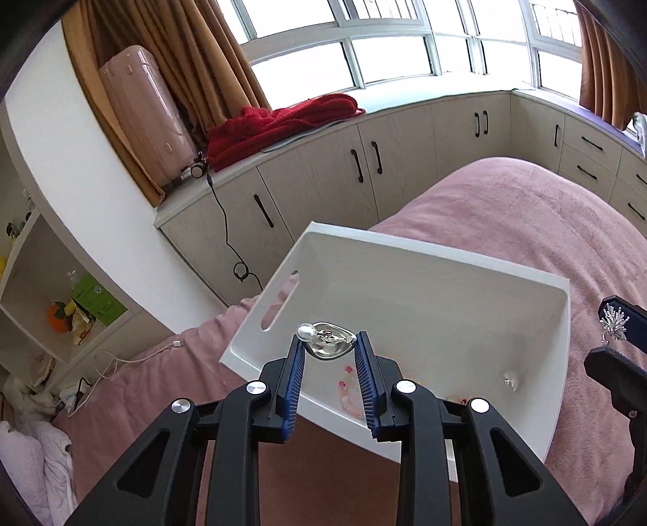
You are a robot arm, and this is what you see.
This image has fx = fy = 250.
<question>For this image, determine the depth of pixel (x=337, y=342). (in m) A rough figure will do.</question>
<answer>Approx. 0.12 metres</answer>
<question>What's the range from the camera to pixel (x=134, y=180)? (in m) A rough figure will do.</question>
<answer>Approx. 0.56 metres</answer>
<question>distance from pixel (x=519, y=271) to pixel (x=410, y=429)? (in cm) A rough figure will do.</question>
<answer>Approx. 19 centimetres</answer>
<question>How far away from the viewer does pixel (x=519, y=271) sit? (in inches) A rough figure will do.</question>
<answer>Approx. 7 inches</answer>
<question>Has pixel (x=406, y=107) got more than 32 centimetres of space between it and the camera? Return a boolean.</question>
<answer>True</answer>
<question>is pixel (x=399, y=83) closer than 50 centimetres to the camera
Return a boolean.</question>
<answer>False</answer>
